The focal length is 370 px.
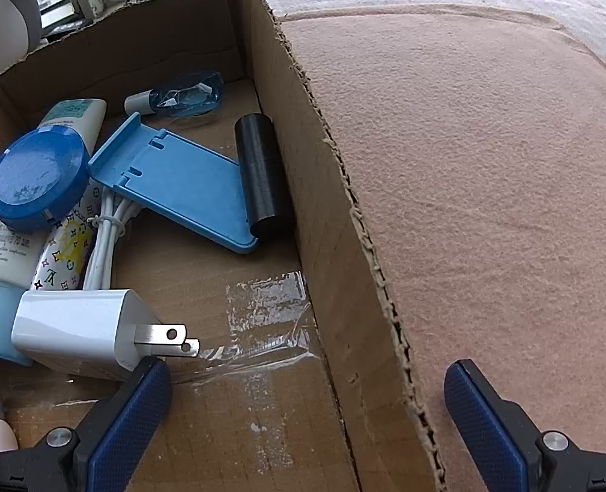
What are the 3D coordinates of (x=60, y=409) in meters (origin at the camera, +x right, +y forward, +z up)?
(-0.093, 0.109, -0.061)

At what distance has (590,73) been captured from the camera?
208mm

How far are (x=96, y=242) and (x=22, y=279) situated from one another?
3.5 cm

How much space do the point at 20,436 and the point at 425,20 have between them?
353mm

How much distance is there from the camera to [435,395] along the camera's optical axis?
4.43 inches

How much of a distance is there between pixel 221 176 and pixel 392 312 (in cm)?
10.1

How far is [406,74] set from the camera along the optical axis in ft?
0.65

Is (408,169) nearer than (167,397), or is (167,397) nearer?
(167,397)

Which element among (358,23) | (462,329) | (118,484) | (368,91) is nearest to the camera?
(118,484)

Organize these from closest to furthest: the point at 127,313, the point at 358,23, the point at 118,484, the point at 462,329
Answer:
the point at 118,484 < the point at 127,313 < the point at 462,329 < the point at 358,23

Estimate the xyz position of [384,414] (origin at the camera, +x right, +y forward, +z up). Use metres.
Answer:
(0.017, 0.070, -0.035)

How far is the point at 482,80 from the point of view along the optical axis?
196 millimetres

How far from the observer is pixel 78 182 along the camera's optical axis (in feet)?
0.40

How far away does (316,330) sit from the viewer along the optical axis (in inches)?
4.82

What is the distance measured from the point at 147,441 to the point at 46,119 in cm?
16.8

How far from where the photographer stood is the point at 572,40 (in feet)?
0.77

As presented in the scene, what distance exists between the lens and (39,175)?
0.382ft

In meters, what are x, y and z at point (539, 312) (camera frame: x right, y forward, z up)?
(0.093, 0.123, -0.025)

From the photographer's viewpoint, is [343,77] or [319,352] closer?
[319,352]

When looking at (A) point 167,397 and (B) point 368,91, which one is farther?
(B) point 368,91

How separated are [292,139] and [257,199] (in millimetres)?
25

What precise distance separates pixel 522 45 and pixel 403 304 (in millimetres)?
243

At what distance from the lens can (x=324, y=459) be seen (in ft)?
0.33
